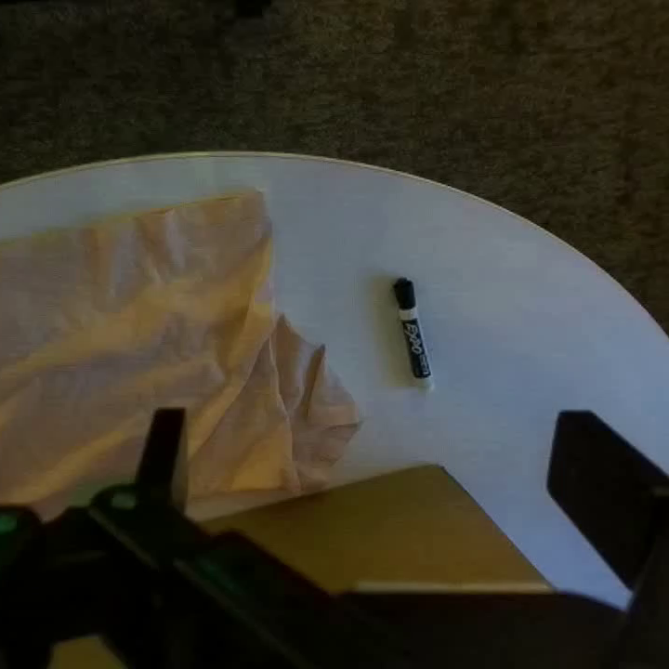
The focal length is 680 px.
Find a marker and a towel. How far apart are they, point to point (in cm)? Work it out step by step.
Marker: at (413, 334), depth: about 65.4 cm
Towel: at (54, 352), depth: about 60.0 cm
Gap in the image plane: about 33.0 cm
Depth gap = 65.4 - 60.0 = 5.4 cm
Distance = sqrt(gap in the image plane^2 + depth gap^2) = sqrt(33.0^2 + 5.4^2) = 33.4 cm
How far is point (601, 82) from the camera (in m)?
1.359
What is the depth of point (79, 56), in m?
1.172
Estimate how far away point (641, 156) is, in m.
1.430
